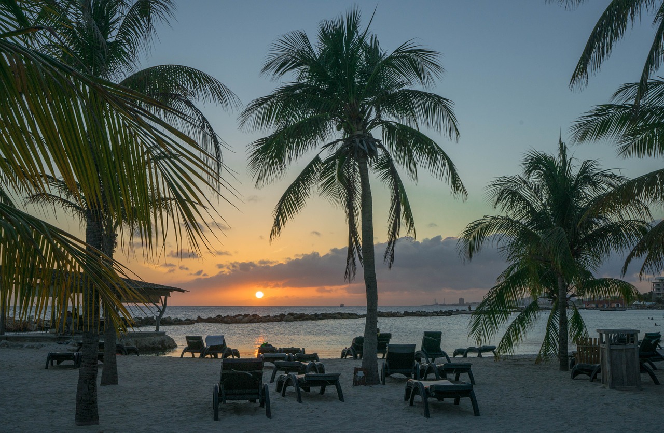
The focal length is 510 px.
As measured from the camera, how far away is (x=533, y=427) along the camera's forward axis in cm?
722

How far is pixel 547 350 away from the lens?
526 inches

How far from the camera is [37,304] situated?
2480 mm

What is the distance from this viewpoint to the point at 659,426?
23.2 ft

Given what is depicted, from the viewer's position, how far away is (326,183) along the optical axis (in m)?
13.4

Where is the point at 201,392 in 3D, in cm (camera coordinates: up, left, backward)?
(-348, 259, -1018)

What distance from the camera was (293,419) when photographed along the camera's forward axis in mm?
7805

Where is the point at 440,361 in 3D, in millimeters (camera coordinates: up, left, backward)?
(-4954, -3713, -17578)

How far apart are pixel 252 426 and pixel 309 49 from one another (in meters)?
8.06

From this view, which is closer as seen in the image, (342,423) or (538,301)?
(342,423)

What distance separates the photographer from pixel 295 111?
11836 millimetres

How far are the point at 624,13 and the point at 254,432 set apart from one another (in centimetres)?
819

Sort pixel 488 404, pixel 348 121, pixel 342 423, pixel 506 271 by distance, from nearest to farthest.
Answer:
pixel 342 423 → pixel 488 404 → pixel 348 121 → pixel 506 271

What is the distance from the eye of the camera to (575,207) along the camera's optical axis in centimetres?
1283

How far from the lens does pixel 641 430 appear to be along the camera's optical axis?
687cm

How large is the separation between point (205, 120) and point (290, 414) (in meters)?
4.77

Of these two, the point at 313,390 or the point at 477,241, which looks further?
the point at 477,241

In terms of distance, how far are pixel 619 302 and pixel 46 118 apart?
49.7 feet

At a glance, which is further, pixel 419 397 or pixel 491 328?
pixel 491 328

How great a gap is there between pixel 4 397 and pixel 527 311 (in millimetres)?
12093

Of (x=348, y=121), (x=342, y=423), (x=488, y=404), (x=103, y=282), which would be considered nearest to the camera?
(x=103, y=282)

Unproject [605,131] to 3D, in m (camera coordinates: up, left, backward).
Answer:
(1.68, -5.38, -10.12)

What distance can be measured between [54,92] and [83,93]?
0.10 metres
